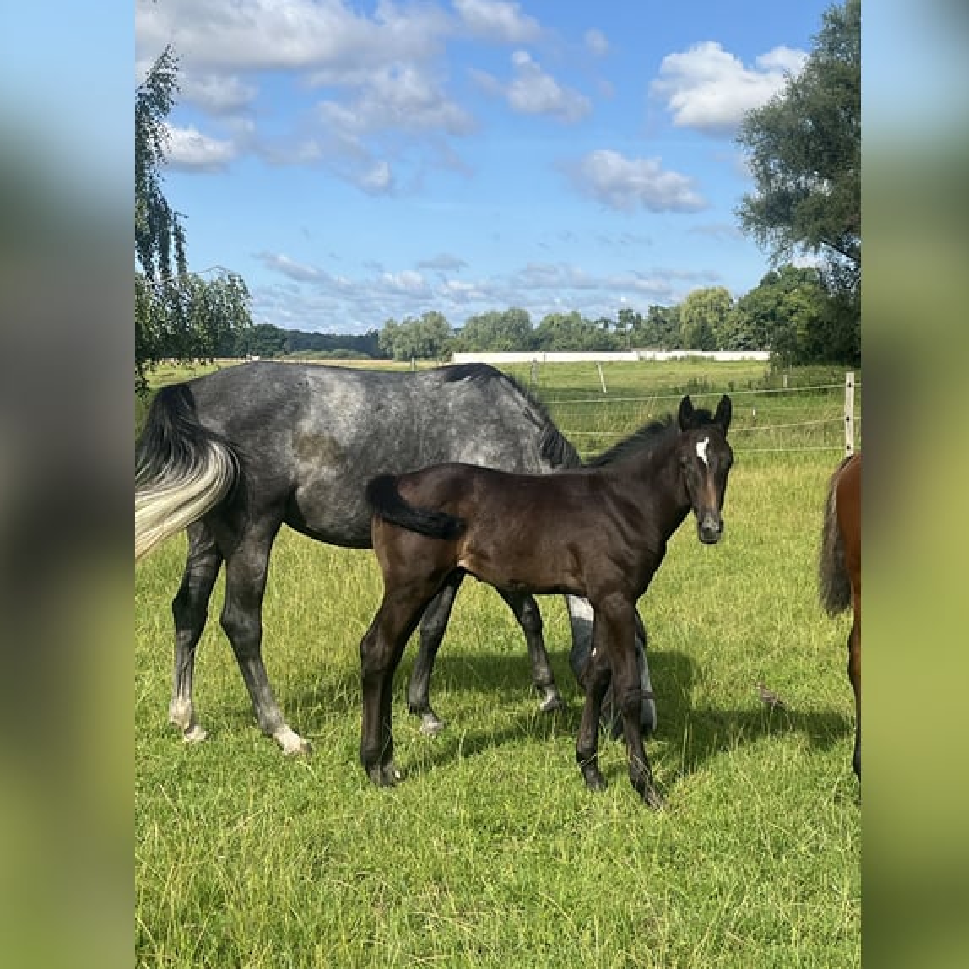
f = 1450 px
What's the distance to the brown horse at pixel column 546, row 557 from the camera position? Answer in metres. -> 4.81
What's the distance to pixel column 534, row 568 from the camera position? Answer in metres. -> 4.81
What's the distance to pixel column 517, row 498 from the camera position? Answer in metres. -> 4.85
